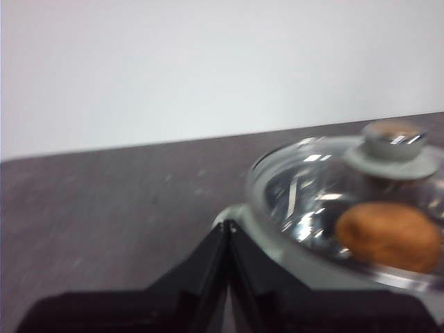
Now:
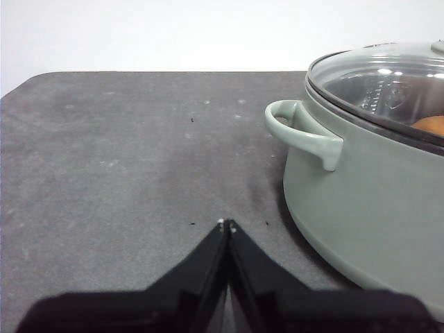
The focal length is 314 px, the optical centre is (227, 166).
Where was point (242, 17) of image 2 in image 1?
[194, 93]
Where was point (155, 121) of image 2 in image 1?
[118, 205]
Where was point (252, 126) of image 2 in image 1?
[212, 201]
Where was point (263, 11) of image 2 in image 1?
[212, 87]
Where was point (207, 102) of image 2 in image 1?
[169, 178]
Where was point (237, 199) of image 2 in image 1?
hidden
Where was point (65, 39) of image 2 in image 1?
[23, 127]
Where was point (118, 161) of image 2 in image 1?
[82, 259]
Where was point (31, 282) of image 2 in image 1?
out of view
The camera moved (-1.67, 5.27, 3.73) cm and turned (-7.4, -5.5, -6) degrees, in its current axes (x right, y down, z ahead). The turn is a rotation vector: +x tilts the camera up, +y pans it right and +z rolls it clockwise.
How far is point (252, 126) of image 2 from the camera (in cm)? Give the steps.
Match in image 1: (212, 201)
Lens distortion: small
Corrected for the turn = (212, 201) rotated by (7.4, 5.5, 6) degrees = (241, 160)
Parallax in y = 160 − 126 = 34 px
Pixels from centre = 160 − 166 = -6 px
Depth = (focal length × move down − pixels from centre × move ahead) / parallax = (314 × 5.27 − (-6) × 3.73) / 34 = (1654.78 − (-22.38)) / 34 = 1677.16 / 34 = 49.3 cm
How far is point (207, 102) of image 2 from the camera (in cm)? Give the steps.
Match in image 1: (169, 178)
Lens distortion: small
Corrected for the turn = (169, 178) rotated by (7.4, 5.5, 6) degrees = (201, 133)
Parallax in y = 133 − 102 = 31 px
Pixels from centre = 133 − 166 = -33 px
Depth = (focal length × move down − pixels from centre × move ahead) / parallax = (314 × 5.27 − (-33) × 3.73) / 31 = (1654.78 − (-123.09)) / 31 = 1777.87 / 31 = 57.4 cm
